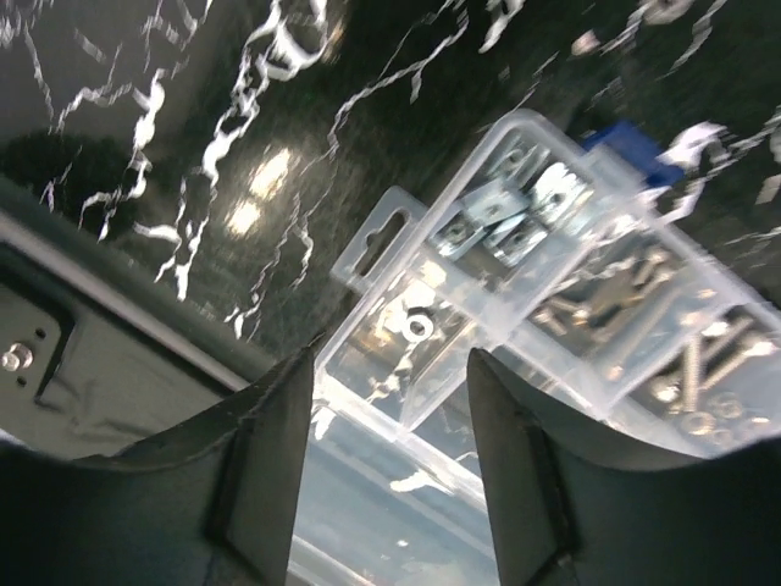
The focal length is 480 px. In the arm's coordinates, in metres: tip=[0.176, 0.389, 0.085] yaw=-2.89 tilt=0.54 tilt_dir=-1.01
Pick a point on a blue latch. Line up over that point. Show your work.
Blue latch: pixel (622, 137)
Going straight down, the gripper lands at: (420, 285)
Offset right in the picture ≈ 0.067 m
Offset up in the picture ≈ 0.065 m
Picture right, in the arm's axes = (cos(yaw), sin(yaw)) = (cos(-2.89), sin(-2.89)) = (-0.969, -0.249)
Picture up, in the arm's axes = (-sin(yaw), cos(yaw)) = (0.249, -0.969)
Move = offset right × picture right + offset up × picture up = 0.067 × (-0.969, -0.249) + 0.065 × (0.249, -0.969) = (-0.049, -0.080) m
Target = tip + move = (0.176, 0.389) + (-0.049, -0.080) = (0.127, 0.309) m
Length of the move = √((-0.049)² + (-0.080)²) = 0.094 m
Lined up before the move (within 0.02 m)? 0.094 ≥ 0.02, so no
